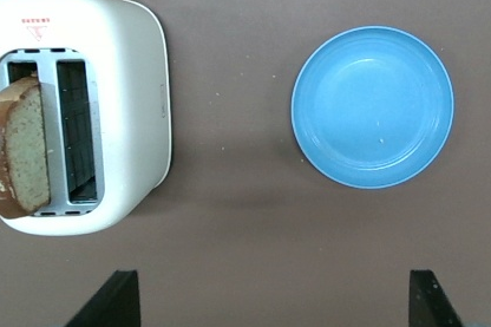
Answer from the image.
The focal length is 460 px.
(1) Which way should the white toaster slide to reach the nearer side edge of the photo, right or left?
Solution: left
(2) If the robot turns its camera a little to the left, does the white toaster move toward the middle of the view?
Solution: yes
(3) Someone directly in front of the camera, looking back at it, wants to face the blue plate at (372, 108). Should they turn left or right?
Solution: left
